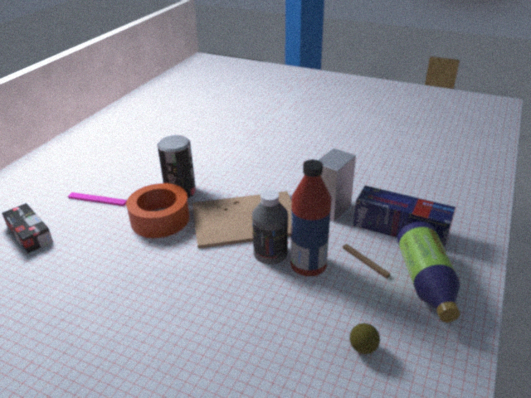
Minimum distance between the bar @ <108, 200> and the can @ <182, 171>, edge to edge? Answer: 3.0 in.
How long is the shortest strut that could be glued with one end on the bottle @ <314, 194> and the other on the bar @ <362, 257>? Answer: 1.7 in.
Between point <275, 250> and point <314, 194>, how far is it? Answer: 5.8 in.
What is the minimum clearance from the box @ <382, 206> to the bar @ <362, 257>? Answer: 2.4 in.
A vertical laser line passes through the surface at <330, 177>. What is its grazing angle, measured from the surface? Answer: 0°.
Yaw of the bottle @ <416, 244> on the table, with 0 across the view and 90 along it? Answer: 89°.
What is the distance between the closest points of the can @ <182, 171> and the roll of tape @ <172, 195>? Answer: 0.3 in.
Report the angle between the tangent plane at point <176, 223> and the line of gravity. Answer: 0°.
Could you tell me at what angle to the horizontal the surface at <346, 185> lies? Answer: 90°.
